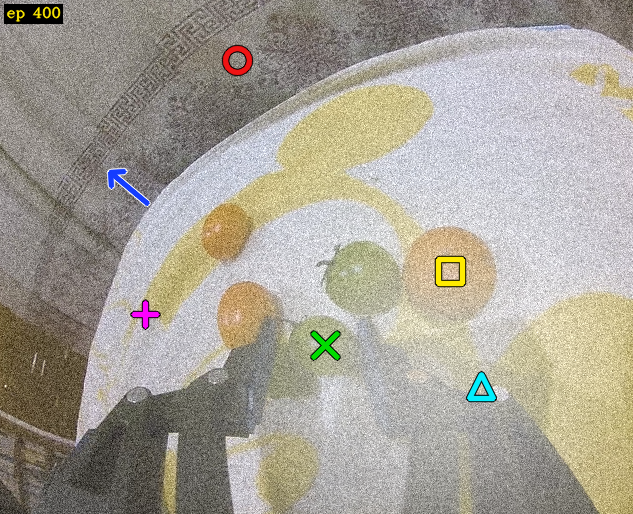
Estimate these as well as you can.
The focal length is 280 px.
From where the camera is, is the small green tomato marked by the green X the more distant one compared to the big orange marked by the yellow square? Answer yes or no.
yes
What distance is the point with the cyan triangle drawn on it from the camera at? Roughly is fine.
9 cm
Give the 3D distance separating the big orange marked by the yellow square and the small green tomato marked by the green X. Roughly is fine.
6 cm
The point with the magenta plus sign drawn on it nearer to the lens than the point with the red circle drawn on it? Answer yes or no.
yes
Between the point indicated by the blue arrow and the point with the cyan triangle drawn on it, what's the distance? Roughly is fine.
59 cm
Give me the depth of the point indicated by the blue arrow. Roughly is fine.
40 cm
